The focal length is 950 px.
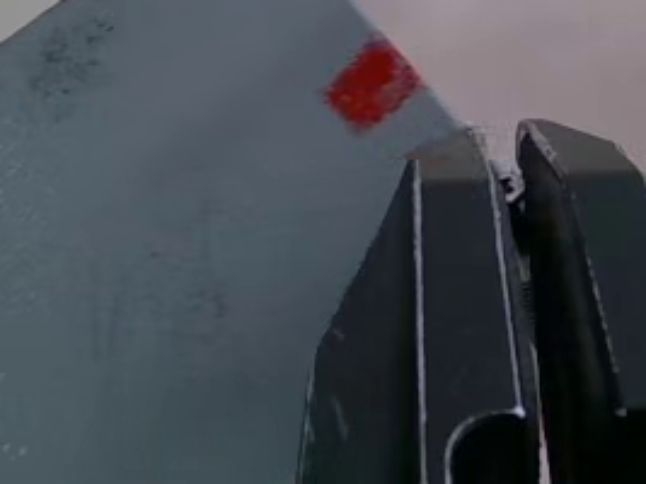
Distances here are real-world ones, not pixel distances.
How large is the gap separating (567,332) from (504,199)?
0.053 feet

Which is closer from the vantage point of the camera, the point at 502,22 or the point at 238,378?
the point at 238,378

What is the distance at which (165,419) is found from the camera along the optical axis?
0.113 meters

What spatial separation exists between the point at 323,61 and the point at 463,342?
0.212 ft

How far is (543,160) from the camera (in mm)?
88

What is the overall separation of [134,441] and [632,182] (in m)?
0.065

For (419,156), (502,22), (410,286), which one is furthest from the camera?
(502,22)

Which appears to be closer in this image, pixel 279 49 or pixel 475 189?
pixel 475 189

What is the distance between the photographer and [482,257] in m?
0.072

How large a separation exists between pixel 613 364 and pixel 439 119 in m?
0.055

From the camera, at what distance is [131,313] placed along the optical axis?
0.391ft

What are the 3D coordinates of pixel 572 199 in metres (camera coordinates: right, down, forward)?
(0.021, -0.003, 0.077)

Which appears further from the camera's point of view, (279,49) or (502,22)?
(502,22)

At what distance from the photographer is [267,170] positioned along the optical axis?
0.119 m

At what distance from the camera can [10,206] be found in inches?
5.12

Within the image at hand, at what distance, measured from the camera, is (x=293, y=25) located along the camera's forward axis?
126mm

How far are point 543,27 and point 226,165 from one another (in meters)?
0.078

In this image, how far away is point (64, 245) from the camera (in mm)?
125

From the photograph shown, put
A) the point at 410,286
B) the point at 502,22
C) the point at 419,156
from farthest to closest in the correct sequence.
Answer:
the point at 502,22 → the point at 419,156 → the point at 410,286

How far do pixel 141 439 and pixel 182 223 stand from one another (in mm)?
26

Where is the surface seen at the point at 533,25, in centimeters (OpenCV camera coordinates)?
(3.9, -4.0, 17.1)

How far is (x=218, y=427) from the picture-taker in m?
0.110

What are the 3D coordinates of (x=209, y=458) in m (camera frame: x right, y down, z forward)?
(-0.012, 0.023, 0.109)
